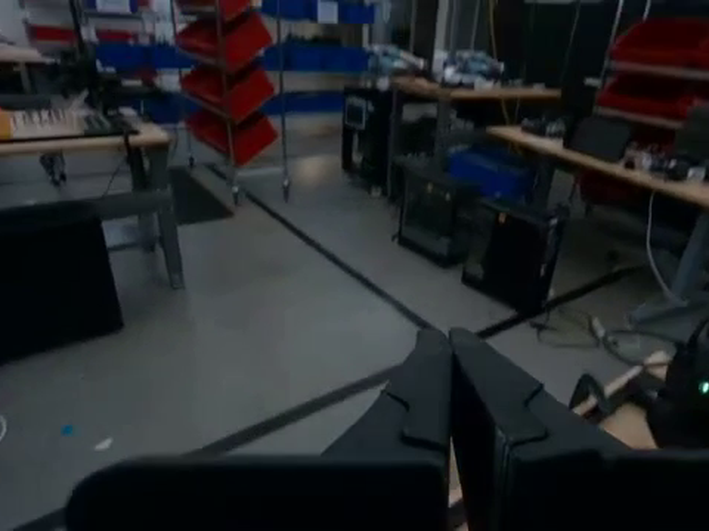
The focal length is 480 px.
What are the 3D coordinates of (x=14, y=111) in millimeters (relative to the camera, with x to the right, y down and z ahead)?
(-1640, -746, 2439)

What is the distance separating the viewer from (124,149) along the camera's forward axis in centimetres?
218.8

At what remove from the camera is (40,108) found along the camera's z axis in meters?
2.675

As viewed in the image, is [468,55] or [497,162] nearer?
[497,162]

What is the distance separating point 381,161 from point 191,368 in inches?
103.04

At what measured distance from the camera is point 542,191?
10.696 feet

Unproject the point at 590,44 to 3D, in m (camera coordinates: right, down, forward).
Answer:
(1.942, -1.825, 3.781)

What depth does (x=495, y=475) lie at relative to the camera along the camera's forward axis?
6.5cm

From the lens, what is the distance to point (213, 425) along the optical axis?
180.1 centimetres

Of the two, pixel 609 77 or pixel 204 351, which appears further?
pixel 609 77

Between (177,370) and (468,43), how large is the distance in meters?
4.426

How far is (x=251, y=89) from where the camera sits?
139.55 inches

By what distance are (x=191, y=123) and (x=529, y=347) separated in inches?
125.88

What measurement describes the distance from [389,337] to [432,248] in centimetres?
95.2

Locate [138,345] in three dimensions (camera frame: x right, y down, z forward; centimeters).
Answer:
(-96.8, 36.2, 222.3)

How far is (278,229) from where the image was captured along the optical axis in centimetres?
346.6

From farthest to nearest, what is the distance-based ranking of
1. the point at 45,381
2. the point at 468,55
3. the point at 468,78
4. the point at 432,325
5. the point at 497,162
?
the point at 468,55 → the point at 468,78 → the point at 497,162 → the point at 432,325 → the point at 45,381

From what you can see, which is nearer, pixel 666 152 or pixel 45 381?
pixel 45 381

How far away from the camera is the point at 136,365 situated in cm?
209.6

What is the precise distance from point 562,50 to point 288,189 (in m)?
2.659

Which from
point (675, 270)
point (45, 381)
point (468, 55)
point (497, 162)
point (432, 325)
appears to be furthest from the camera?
point (468, 55)

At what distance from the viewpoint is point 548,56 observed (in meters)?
4.115

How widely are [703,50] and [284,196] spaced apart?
125.36 inches
